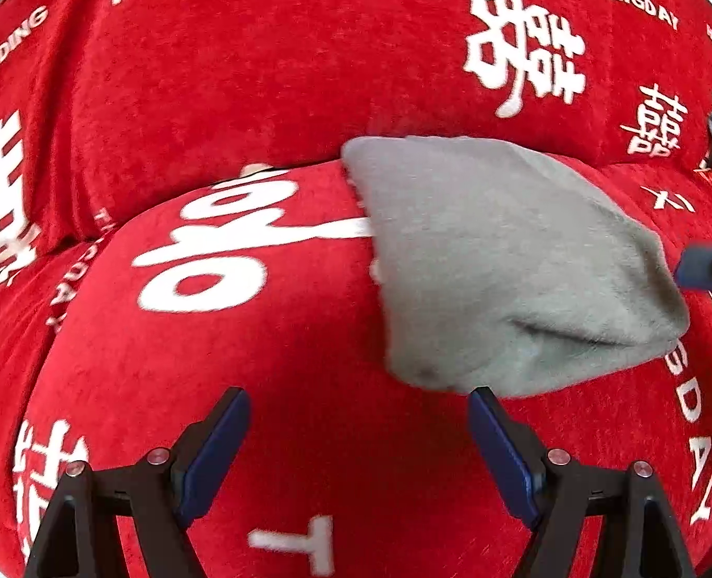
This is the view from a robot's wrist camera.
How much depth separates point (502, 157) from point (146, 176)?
~7.4 cm
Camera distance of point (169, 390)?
~17.3 cm
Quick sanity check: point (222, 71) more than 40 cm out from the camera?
No
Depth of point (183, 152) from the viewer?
~30.7 cm
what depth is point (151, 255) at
~27.8 cm
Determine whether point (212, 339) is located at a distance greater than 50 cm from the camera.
No
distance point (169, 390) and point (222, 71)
~29.5 cm
